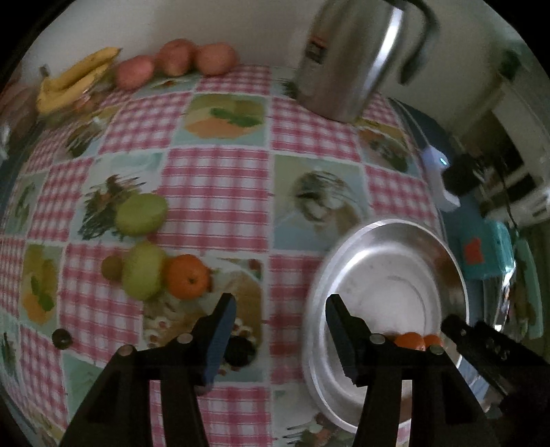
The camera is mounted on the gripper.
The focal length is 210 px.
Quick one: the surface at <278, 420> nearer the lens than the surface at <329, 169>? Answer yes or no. Yes.
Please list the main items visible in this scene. Fruit, bowl, metal pitcher, patterned tablecloth, cables, black gripper fingers
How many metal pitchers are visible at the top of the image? One pitcher
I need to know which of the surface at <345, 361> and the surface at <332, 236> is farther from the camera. The surface at <332, 236>.
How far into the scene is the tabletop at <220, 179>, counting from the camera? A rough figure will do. 21 centimeters.
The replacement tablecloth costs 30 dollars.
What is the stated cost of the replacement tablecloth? The replacement tablecloth costs 30 dollars.
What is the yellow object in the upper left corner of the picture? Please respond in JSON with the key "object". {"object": "bananas"}
